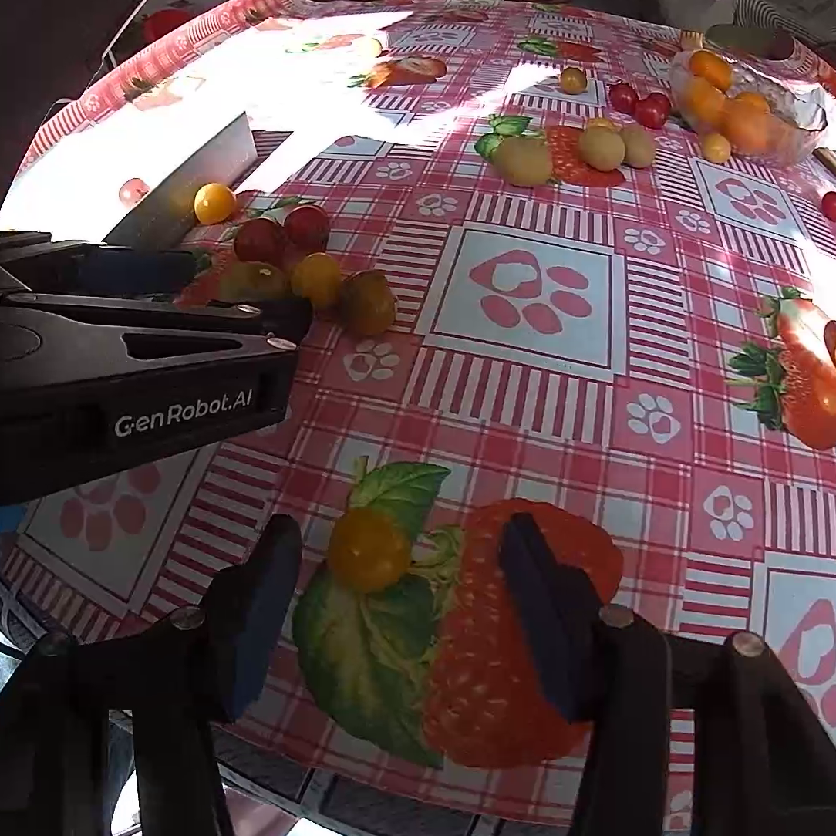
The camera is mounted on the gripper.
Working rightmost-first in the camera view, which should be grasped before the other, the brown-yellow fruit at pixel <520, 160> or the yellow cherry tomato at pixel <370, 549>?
the brown-yellow fruit
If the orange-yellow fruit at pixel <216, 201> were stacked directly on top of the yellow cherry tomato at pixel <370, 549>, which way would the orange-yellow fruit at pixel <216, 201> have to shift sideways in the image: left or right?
right
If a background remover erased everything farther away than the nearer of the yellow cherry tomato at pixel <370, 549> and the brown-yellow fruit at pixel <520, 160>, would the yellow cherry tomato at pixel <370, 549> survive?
yes
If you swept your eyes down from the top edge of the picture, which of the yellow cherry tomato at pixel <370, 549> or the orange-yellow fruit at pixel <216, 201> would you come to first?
the orange-yellow fruit
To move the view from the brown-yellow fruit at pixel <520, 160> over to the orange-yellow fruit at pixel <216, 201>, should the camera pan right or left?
left
